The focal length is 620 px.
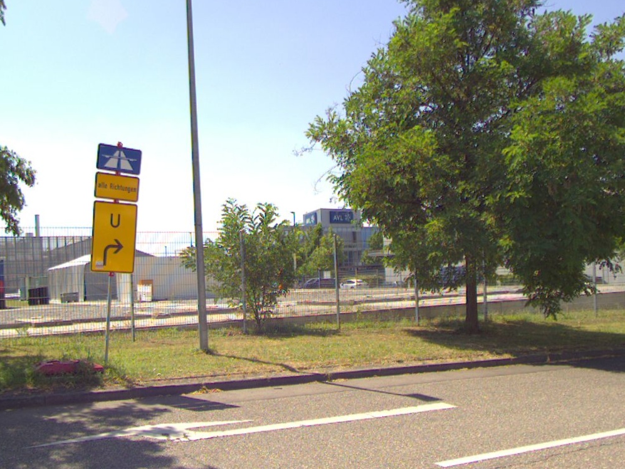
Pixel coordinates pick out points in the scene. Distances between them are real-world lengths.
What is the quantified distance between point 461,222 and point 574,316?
25.5 feet

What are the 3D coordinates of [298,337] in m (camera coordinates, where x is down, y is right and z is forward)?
(1.87, -0.29, 11.72)

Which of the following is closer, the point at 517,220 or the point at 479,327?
the point at 517,220

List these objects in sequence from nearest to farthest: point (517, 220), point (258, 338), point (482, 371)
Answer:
point (482, 371)
point (258, 338)
point (517, 220)

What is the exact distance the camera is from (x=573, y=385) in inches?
350

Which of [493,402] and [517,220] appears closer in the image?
[493,402]

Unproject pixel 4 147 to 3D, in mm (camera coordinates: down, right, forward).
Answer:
(-1182, -4303, 8193)

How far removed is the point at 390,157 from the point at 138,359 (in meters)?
7.14

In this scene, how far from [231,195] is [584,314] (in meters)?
11.0

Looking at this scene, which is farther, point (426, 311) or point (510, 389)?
point (426, 311)

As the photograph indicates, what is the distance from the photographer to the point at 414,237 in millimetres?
12969

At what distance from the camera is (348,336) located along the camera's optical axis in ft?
40.0

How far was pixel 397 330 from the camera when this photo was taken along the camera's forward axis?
13.5 metres

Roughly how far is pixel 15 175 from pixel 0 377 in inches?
108

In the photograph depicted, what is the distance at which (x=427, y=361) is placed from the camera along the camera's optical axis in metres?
10.2

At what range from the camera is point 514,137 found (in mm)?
11894

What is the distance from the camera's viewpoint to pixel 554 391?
8323mm

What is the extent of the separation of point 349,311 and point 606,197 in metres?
6.21

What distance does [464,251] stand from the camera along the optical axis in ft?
44.0

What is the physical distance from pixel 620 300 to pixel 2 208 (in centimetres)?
2187

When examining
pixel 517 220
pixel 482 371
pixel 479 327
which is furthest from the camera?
pixel 479 327

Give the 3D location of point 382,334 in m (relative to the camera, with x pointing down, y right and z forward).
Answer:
(1.95, 1.36, 12.73)

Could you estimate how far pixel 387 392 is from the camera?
25.6ft
